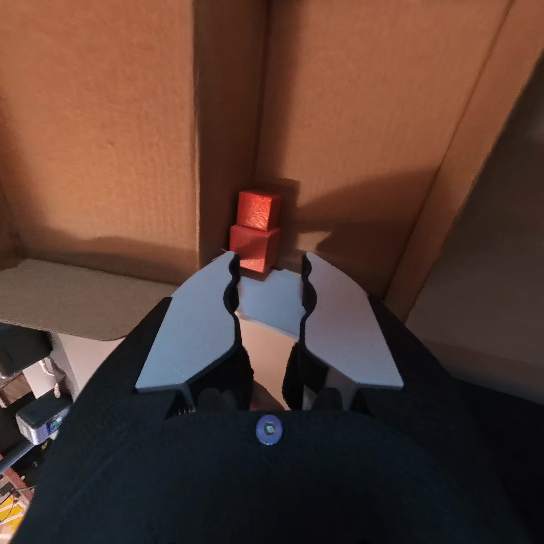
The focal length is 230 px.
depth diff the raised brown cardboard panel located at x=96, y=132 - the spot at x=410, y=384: 0.04 m
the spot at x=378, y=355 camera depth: 0.07 m
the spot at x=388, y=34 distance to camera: 0.10 m
